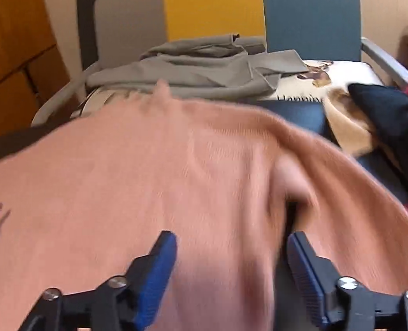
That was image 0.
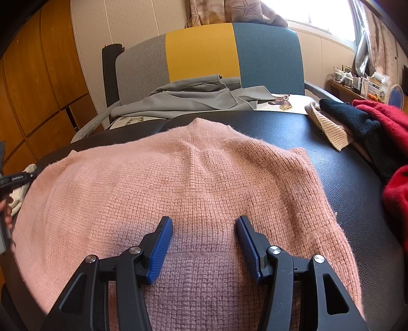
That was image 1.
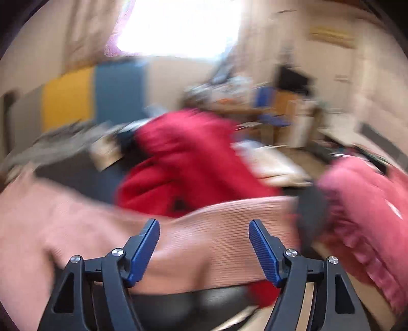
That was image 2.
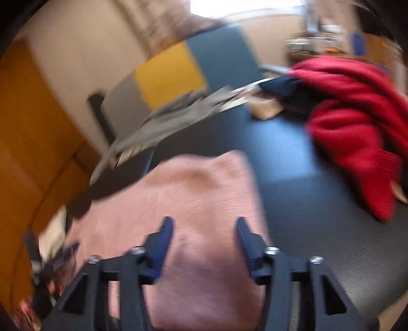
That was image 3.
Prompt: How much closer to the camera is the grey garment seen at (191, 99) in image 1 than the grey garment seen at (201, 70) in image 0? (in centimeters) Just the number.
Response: 10.6

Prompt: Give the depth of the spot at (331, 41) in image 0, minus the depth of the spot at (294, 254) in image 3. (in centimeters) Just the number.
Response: 56.7

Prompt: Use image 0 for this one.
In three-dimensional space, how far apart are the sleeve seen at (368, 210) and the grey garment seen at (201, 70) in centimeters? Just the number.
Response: 65.5

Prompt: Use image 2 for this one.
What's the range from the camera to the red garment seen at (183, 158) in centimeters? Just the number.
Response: 27.6

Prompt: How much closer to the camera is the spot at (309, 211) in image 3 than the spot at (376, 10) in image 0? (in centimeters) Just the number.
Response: 57.7

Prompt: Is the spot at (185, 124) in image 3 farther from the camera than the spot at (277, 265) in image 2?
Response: yes

